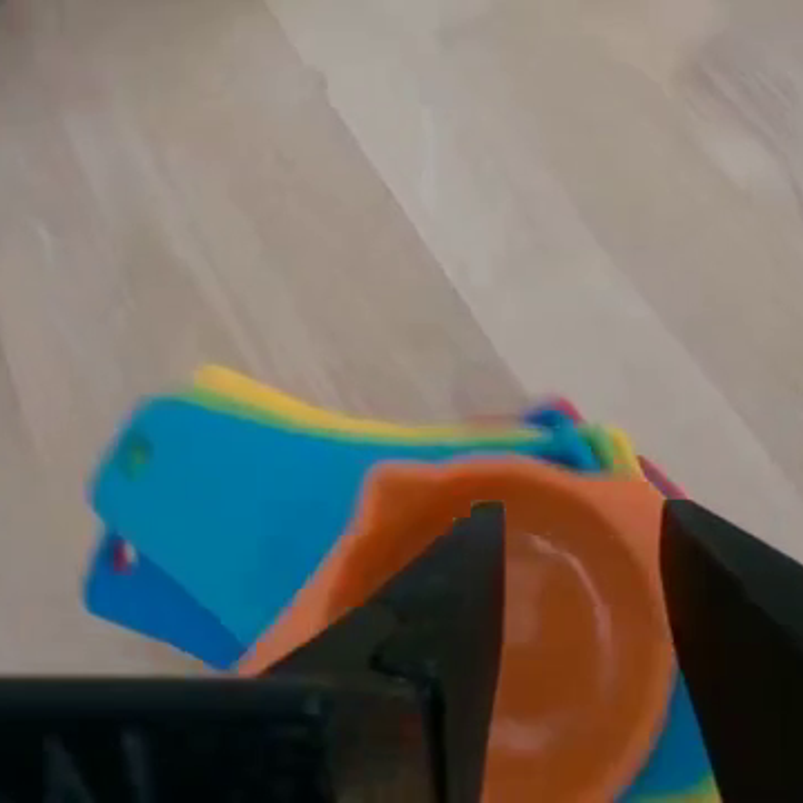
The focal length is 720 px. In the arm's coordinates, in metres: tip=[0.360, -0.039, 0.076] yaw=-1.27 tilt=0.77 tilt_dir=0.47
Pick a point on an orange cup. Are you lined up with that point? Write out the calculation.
Orange cup: at (587, 659)
Going straight down, the gripper lands at: (583, 545)
Offset right in the image ≈ 0.000 m
Offset up in the image ≈ -0.018 m
Image right, in the arm's axes = (cos(yaw), sin(yaw)) = (cos(-1.27), sin(-1.27)) = (0.296, -0.955)
Image up, in the arm's axes = (-sin(yaw), cos(yaw)) = (0.955, 0.296)
Move = offset right · image right + offset up · image up = 0.000 · (0.296, -0.955) + (-0.018) · (0.955, 0.296) = (-0.017, -0.005) m
Goal = tip + move = (0.360, -0.039) + (-0.017, -0.005) = (0.343, -0.044) m
Distance to move = √((-0.017)² + (-0.005)²) = 0.018 m
Lined up (within 0.02 m)? 0.018 < 0.02, so yes
